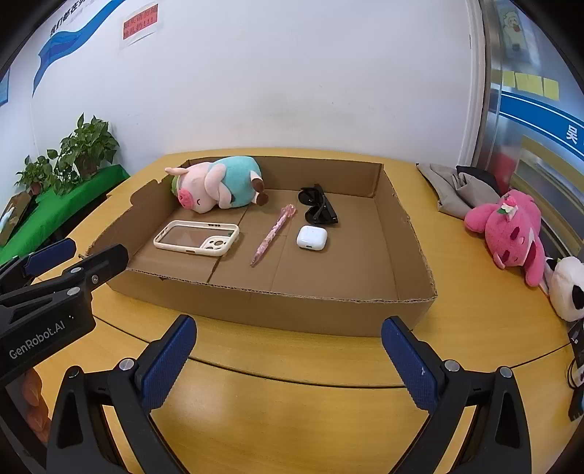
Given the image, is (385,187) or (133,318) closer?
(133,318)

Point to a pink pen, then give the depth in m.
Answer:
(274, 233), 0.360 m

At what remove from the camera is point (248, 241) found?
35.7cm

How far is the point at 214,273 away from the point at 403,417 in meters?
0.299

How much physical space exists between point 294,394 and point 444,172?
2.518 feet

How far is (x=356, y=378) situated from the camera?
0.195 metres

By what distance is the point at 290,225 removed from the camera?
389 millimetres

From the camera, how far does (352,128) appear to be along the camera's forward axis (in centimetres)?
71.7

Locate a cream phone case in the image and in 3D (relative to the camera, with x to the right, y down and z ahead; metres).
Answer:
(197,239), at (-0.158, -0.018, 0.358)

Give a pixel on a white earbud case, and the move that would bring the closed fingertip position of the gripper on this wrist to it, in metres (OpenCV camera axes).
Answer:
[311,238], offset (0.030, -0.054, 0.201)

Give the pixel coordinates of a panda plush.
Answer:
(568, 288)

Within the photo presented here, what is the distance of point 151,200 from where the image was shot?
36.4cm

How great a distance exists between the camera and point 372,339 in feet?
0.749

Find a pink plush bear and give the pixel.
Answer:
(511, 230)

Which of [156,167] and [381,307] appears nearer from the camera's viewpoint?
[381,307]

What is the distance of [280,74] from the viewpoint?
24.17 inches

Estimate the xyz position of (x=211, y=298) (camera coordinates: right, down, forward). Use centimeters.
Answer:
(-7.6, 4.7, 20.5)

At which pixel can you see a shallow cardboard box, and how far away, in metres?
(405, 233), 0.270 metres

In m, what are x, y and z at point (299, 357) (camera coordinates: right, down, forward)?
(0.010, 0.113, 0.217)

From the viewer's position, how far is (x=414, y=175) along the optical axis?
627mm

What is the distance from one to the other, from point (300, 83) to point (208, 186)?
1.886 feet

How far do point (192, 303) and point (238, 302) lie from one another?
65 millimetres

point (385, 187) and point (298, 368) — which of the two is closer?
point (298, 368)
